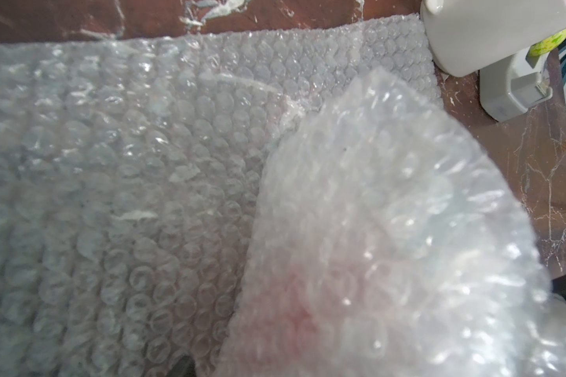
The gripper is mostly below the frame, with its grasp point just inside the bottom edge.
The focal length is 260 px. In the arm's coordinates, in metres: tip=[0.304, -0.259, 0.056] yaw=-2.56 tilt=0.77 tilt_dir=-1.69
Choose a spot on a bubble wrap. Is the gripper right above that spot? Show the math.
Bubble wrap: pixel (86, 155)
Where the gripper would land: (239, 332)
Gap right in the picture ≈ -0.064 m
Gap up in the picture ≈ 0.073 m
Picture right, in the arm's axes = (cos(yaw), sin(yaw)) = (cos(-2.56), sin(-2.56)) = (-0.836, -0.549)
Picture up, in the arm's axes = (-sin(yaw), cos(yaw)) = (0.549, -0.836)
Move = gap right × picture right + gap up × picture up = -0.064 × (-0.836, -0.549) + 0.073 × (0.549, -0.836) = (0.094, -0.026) m
New position = tip + move = (0.304, -0.259) + (0.094, -0.026) = (0.398, -0.285) m
Length of the move = √(0.094² + (-0.026)²) = 0.098 m
Lined up (within 0.02 m)? 0.098 ≥ 0.02, so no
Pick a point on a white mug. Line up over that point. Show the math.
White mug: pixel (486, 19)
Where the gripper would land: (239, 332)
Gap right in the picture ≈ 0.170 m
Gap up in the picture ≈ 0.191 m
Picture right, in the arm's axes = (cos(yaw), sin(yaw)) = (cos(-2.56), sin(-2.56)) = (-0.836, -0.549)
Picture up, in the arm's axes = (-sin(yaw), cos(yaw)) = (0.549, -0.836)
Move = gap right × picture right + gap up × picture up = 0.170 × (-0.836, -0.549) + 0.191 × (0.549, -0.836) = (-0.037, -0.253) m
New position = tip + move = (0.304, -0.259) + (-0.037, -0.253) = (0.267, -0.512) m
Length of the move = √((-0.037)² + (-0.253)²) = 0.256 m
Lined up before moving (within 0.02 m)? 0.256 ≥ 0.02, so no
